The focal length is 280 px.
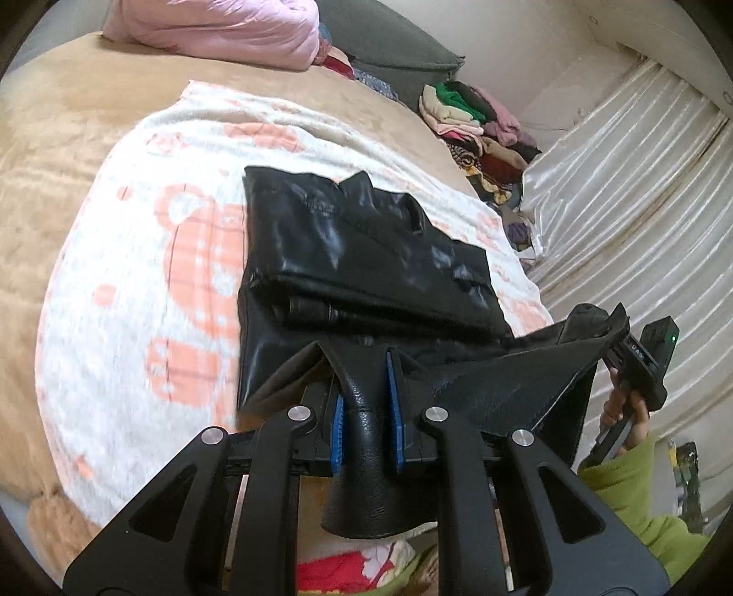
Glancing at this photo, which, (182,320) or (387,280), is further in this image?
(387,280)

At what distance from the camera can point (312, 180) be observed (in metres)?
0.339

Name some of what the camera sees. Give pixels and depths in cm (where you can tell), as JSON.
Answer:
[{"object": "white-and-orange blanket", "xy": [138, 284], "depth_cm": 17.0}, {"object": "green sleeve", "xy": [642, 495]}]

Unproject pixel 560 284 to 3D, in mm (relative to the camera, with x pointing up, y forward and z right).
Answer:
(55, 1488, 1241)

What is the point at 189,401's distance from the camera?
15.4 cm

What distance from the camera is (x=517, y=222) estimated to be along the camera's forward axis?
1634 mm

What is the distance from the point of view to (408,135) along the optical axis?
1.019m

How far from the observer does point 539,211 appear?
1641 mm

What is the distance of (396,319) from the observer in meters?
0.294

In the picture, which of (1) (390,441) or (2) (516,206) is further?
(2) (516,206)

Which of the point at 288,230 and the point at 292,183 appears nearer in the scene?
the point at 288,230

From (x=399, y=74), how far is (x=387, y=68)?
0.097m

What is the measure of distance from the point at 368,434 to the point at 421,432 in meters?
0.019

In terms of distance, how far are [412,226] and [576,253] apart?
5.163 feet

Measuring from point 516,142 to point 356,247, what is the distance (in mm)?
1923

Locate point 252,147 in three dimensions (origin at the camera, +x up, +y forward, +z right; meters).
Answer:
(0.217, 0.355, -0.170)

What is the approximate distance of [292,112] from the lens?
19.24 inches

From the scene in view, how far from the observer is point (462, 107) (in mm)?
1423
